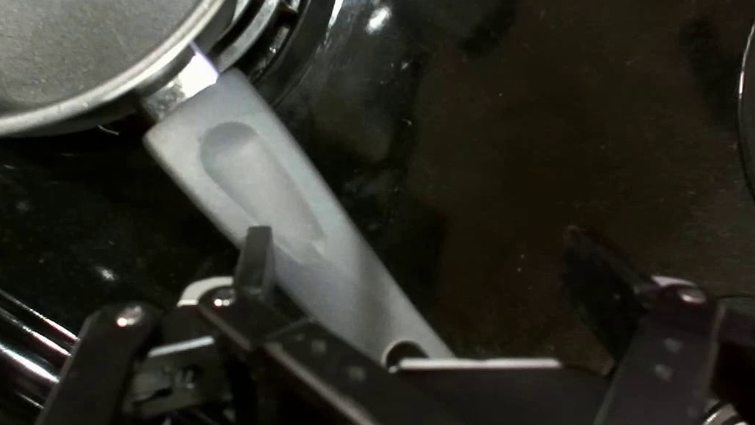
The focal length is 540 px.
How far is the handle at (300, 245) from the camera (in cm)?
17.8
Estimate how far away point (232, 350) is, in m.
0.103
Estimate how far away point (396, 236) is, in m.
0.278
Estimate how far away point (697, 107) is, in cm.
30.2
